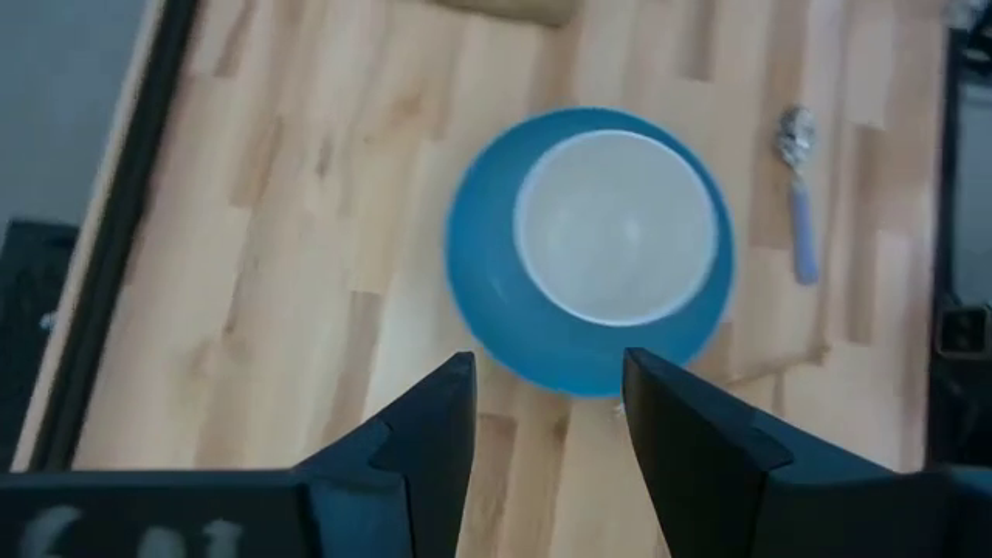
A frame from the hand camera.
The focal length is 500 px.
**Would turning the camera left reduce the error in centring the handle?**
No

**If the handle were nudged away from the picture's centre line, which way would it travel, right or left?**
Right

